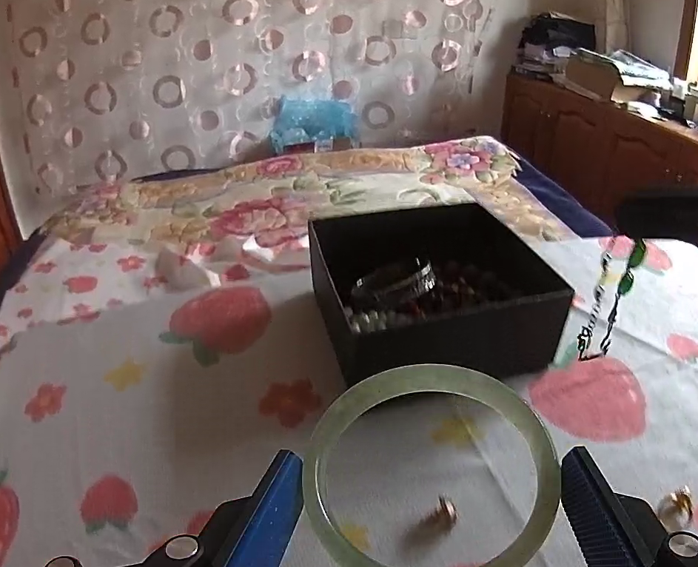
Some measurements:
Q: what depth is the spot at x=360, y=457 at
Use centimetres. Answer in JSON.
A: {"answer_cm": 21.1}
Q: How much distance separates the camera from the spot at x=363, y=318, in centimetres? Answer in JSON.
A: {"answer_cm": 26.7}
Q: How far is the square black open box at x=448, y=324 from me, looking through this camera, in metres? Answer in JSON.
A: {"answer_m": 0.213}
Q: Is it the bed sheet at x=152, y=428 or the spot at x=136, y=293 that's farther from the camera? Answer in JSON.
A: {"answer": "spot at x=136, y=293"}
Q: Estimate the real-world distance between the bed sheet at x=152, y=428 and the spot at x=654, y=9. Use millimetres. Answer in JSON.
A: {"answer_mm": 2302}
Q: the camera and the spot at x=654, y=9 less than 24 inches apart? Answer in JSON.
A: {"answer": false}
